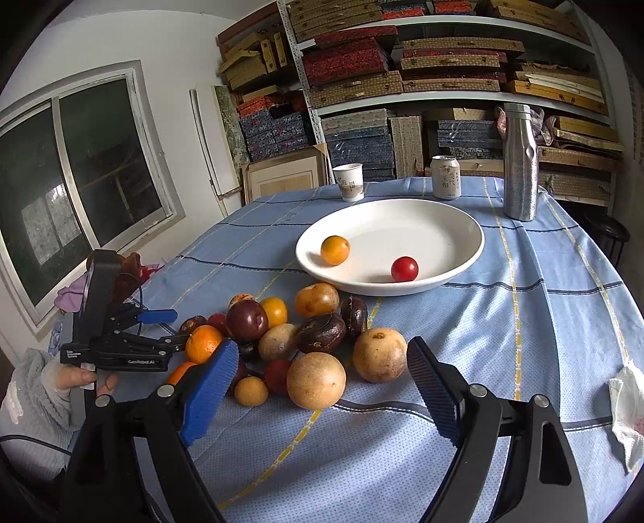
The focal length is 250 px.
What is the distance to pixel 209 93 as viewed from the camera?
1.231 meters

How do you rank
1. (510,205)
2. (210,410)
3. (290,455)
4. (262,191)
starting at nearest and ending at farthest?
(210,410), (290,455), (510,205), (262,191)

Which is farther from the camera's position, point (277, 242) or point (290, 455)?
point (277, 242)

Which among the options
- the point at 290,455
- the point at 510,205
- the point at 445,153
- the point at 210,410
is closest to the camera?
the point at 210,410

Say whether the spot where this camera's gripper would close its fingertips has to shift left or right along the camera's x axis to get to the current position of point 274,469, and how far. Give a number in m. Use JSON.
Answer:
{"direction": "left", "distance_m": 0.035}

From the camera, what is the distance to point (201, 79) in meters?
1.175

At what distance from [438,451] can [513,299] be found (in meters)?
0.180

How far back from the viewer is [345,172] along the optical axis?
538 millimetres

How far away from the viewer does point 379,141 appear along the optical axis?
1.247 m

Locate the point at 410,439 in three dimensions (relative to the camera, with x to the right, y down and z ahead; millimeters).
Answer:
(57, 108, 129)

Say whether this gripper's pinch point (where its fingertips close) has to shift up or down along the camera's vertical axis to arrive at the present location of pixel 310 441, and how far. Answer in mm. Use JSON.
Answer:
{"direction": "down", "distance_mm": 83}

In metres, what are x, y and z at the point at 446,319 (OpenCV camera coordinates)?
(0.121, 0.044, 0.219)

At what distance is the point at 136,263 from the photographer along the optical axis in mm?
677

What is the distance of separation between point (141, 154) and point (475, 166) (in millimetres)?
1915

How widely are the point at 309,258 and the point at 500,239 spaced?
0.954 ft

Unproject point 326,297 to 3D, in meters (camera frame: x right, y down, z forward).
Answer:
(0.003, 0.023, 0.242)

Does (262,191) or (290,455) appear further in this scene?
(262,191)

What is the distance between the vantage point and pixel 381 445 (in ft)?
0.412

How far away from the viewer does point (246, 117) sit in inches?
58.89

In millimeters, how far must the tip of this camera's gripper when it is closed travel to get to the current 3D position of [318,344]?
58

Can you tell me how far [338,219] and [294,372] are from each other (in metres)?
0.301

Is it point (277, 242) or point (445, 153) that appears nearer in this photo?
point (277, 242)

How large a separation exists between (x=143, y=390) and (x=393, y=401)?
271 mm

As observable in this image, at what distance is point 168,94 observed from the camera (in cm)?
101.4

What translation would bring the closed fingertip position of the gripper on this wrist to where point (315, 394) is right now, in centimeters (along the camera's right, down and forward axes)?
(-0.7, 4.8, 3.0)

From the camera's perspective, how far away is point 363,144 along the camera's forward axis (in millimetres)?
1291

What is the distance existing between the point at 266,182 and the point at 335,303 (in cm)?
150.5
